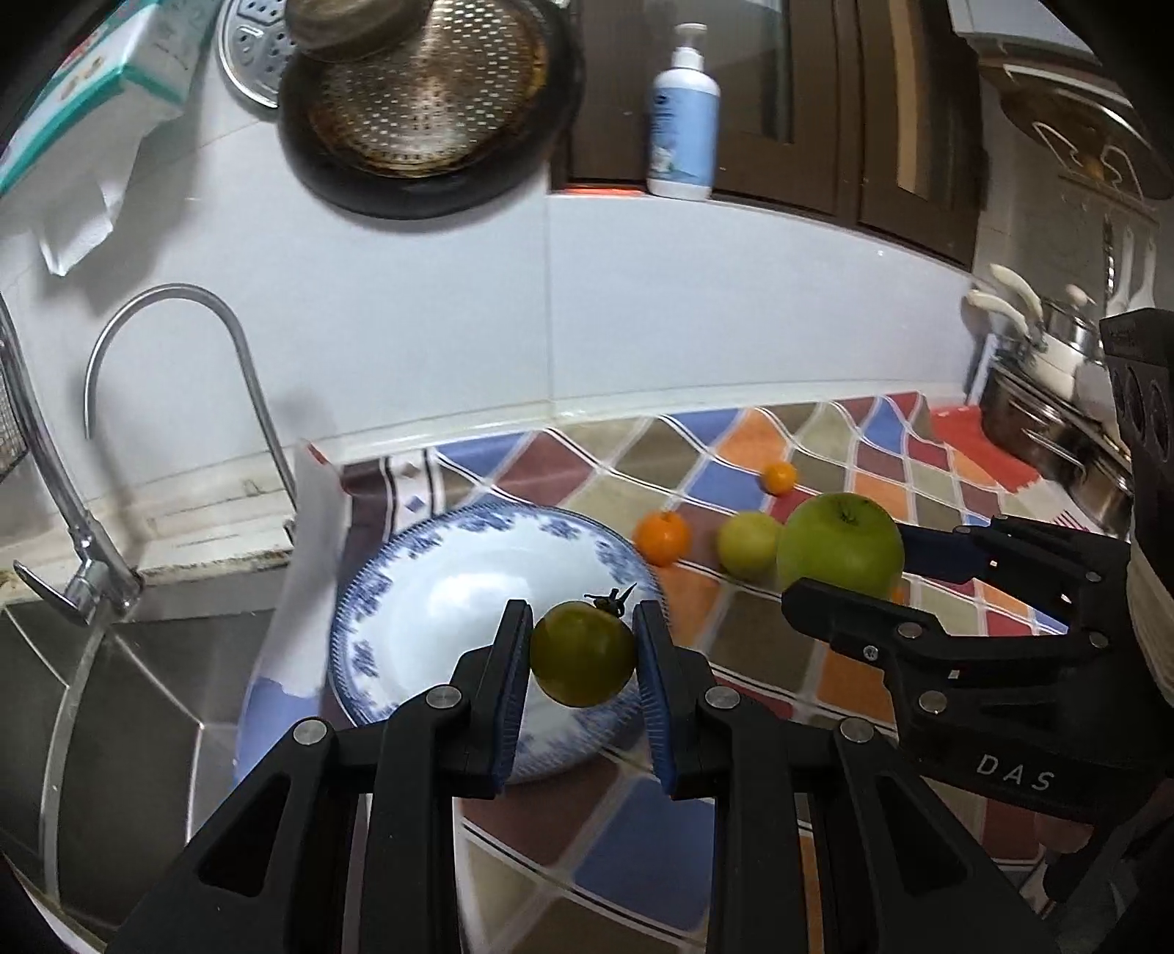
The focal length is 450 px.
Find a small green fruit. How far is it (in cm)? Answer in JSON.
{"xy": [748, 538], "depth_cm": 29.4}
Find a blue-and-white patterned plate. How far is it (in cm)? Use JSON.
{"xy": [425, 601], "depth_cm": 29.2}
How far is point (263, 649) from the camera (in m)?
0.22
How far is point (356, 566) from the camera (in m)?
0.31
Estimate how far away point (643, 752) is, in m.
0.21
